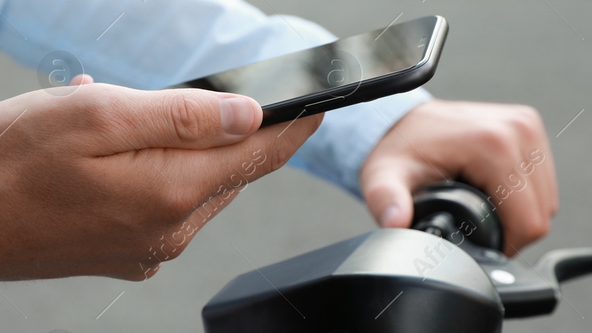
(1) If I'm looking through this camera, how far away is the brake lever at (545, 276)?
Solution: Approximately 63.7 centimeters
